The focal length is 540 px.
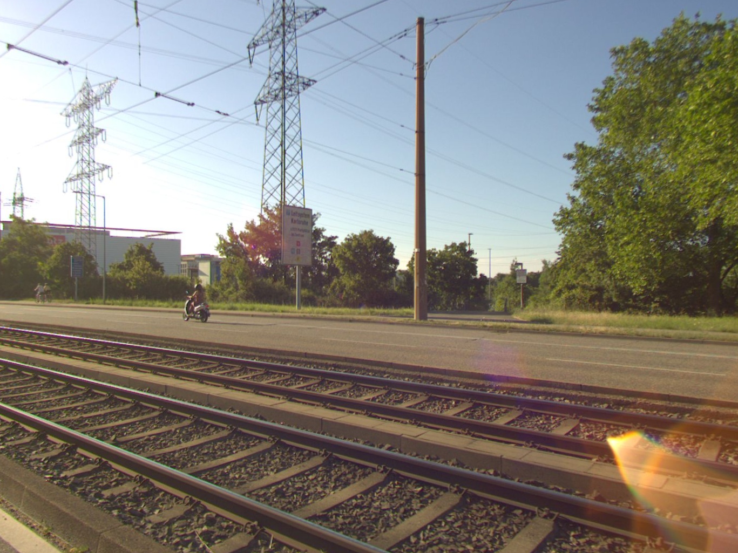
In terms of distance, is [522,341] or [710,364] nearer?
[710,364]

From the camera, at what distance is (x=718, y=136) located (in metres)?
19.4

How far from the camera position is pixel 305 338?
1485cm

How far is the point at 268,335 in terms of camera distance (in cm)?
1547

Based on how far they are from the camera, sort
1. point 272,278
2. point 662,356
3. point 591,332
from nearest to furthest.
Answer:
point 662,356, point 591,332, point 272,278

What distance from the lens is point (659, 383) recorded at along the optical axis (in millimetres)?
8464

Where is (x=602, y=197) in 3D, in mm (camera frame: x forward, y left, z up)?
(35267, -14323, 4753)

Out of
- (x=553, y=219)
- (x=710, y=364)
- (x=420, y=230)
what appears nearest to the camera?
(x=710, y=364)

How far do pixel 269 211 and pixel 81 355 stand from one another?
35513 mm

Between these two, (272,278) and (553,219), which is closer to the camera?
(553,219)

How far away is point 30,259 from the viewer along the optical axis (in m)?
54.0

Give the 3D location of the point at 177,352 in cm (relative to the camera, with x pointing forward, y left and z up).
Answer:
(1128, 414, -159)

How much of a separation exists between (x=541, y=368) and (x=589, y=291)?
2725 centimetres

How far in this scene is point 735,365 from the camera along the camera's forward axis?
11.0 metres

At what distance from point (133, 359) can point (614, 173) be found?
31.1 metres

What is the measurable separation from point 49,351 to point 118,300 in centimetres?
3568

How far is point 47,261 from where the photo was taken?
56582 mm

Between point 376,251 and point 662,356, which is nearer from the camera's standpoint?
point 662,356

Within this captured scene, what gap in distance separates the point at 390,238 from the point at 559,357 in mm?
26168

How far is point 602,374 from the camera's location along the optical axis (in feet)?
30.6

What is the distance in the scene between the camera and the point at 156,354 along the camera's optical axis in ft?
38.9

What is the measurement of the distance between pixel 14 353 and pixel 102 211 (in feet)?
108

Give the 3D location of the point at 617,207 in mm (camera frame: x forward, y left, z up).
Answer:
(29783, -12829, 3495)
